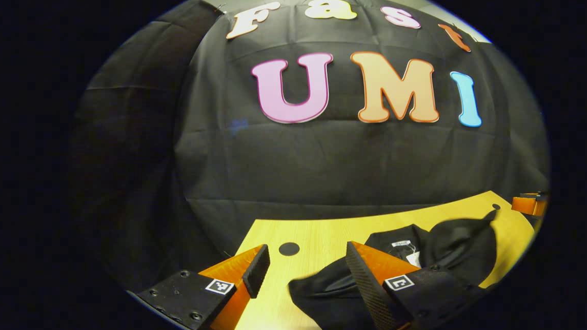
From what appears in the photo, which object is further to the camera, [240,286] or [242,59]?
[242,59]

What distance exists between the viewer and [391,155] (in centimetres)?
48.3

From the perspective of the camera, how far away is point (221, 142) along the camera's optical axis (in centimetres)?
59.6

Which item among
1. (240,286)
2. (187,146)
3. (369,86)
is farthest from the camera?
(187,146)

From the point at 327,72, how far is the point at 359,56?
0.14 meters

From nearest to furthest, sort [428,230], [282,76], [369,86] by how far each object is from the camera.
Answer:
[428,230] → [369,86] → [282,76]

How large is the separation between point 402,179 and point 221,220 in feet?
2.63

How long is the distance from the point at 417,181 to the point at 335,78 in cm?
52.3

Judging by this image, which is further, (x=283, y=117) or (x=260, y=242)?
(x=283, y=117)

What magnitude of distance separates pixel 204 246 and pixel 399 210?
96.9 centimetres

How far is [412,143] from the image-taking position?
1.489ft

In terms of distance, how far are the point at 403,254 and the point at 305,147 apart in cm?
45.1

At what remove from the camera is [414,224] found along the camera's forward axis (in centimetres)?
34.0

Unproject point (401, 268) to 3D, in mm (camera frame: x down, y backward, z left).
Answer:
(77, -66, -69)

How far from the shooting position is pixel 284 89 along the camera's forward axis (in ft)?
1.67

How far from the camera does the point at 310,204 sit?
592 mm

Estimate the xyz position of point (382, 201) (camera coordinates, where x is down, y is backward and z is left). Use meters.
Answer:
(0.156, -0.539, -0.337)

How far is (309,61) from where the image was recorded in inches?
17.77

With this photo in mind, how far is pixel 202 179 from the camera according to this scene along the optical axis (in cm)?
63.1

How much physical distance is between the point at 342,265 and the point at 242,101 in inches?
25.55

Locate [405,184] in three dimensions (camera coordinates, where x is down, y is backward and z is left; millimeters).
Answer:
(82, -501, -420)

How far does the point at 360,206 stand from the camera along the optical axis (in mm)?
560

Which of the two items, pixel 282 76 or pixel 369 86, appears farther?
pixel 282 76
